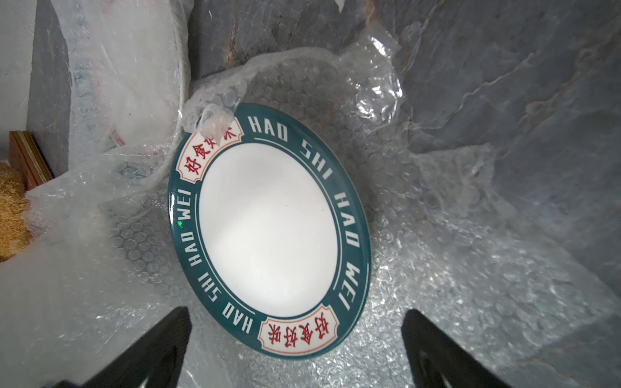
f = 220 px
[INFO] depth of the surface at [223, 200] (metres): 0.21
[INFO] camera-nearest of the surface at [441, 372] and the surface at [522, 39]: surface at [441, 372]
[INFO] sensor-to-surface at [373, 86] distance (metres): 0.14
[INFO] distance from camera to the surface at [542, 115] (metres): 0.10
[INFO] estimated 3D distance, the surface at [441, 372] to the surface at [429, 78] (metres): 0.13
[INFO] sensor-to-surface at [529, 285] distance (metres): 0.12
